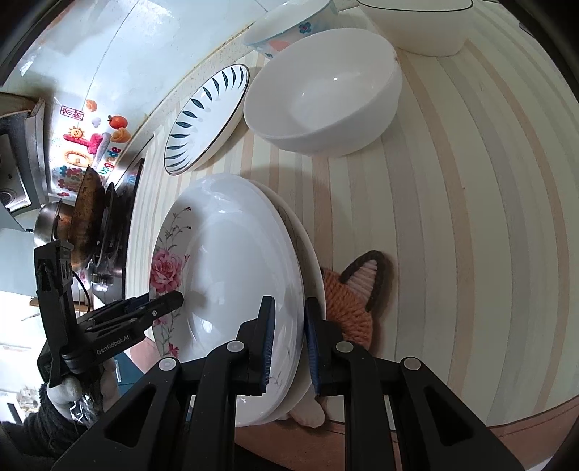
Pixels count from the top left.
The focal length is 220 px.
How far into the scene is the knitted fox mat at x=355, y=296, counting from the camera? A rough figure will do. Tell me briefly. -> Roughly 14 centimeters.
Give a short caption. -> Black grippers work among white dishes on a striped table covering.
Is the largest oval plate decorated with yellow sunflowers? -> No, its flowers are pink.
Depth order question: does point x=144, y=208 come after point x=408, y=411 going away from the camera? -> Yep
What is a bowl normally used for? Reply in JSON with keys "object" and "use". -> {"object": "bowl", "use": "holding or serving food"}
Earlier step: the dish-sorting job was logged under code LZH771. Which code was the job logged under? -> LZH771
